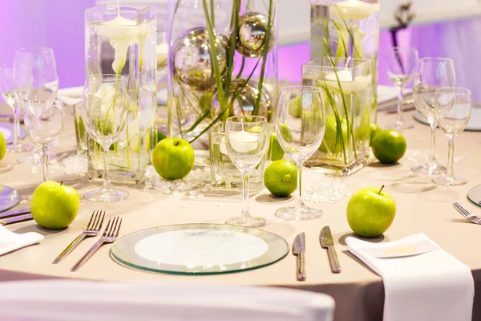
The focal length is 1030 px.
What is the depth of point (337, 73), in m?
2.109
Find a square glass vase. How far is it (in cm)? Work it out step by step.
Pixel: (139, 75)
Edges: (122, 8), (128, 181)
Span in pixels = sqrt((128 - 122)^2 + (181 - 8)^2) = 173 px
Actual span ≈ 34.4 cm
Distance from the camera = focal length * actual span / span in pixels = 1030 * 34.4 / 173 = 204.8 cm
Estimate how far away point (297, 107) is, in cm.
177.9
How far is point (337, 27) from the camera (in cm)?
224.7
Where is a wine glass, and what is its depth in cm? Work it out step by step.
Pixel: (300, 137)
Edges: (298, 219), (301, 86)
Span in pixels = sqrt((301 - 298)^2 + (219 - 86)^2) = 133 px
Actual span ≈ 23.3 cm
Distance from the camera = focal length * actual span / span in pixels = 1030 * 23.3 / 133 = 180.4 cm
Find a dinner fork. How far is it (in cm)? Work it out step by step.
Pixel: (103, 240)
Edges: (73, 271), (121, 218)
Span in pixels = sqrt((121 - 73)^2 + (271 - 218)^2) = 72 px
Actual span ≈ 11.7 cm
Distance from the camera = focal length * actual span / span in pixels = 1030 * 11.7 / 72 = 167.4 cm
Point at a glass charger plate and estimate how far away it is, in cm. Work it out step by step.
Pixel: (199, 249)
Edges: (111, 249), (289, 248)
Span in pixels = sqrt((289 - 111)^2 + (249 - 248)^2) = 178 px
Actual span ≈ 27.8 cm
Distance from the camera = focal length * actual span / span in pixels = 1030 * 27.8 / 178 = 160.9 cm
